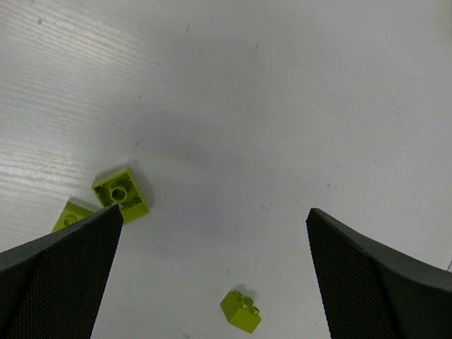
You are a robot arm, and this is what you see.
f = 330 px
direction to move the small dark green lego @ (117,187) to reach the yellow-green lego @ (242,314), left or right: right
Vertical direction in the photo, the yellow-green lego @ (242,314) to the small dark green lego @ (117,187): up.
